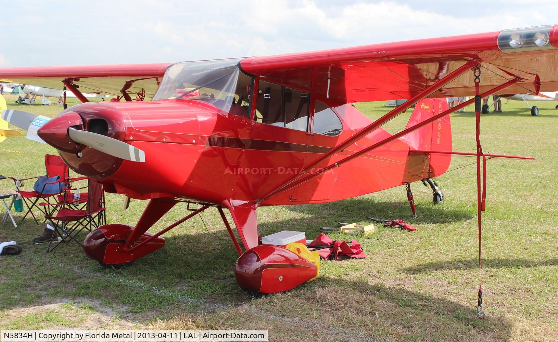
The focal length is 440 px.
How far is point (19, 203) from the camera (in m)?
8.20
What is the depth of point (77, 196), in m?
7.11
